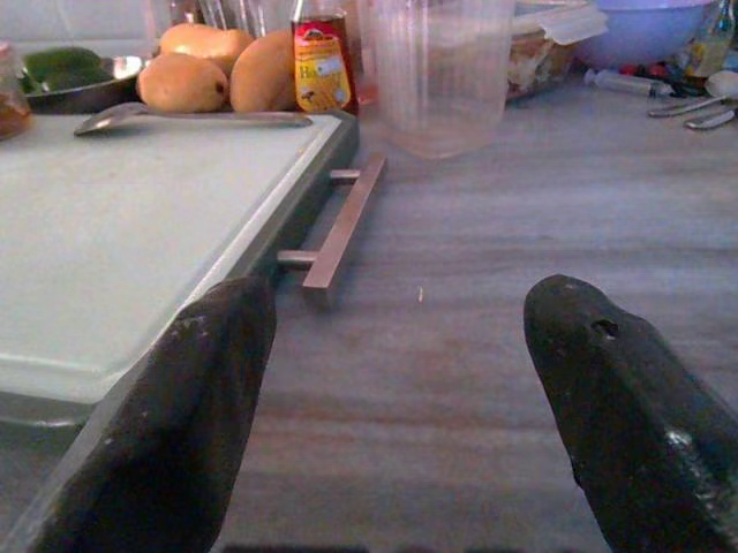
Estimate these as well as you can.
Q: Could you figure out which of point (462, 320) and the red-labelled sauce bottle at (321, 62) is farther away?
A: My answer is the red-labelled sauce bottle at (321, 62).
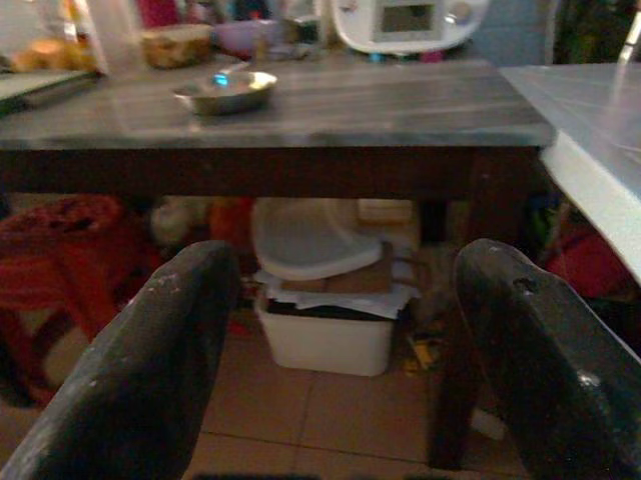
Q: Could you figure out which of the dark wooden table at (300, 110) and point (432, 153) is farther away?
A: My answer is the dark wooden table at (300, 110).
